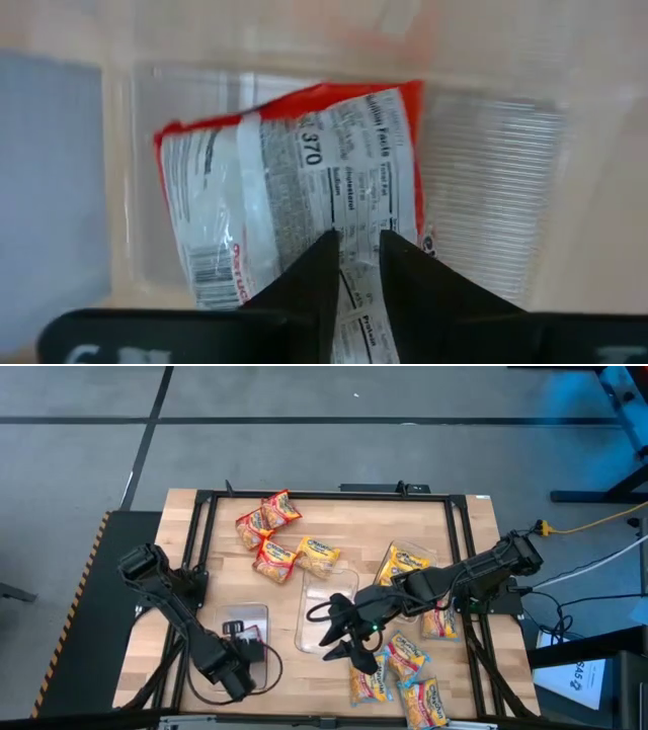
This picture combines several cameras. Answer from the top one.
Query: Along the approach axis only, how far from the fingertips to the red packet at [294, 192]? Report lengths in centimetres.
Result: 0.9 cm
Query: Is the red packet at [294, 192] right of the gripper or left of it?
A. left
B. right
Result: A
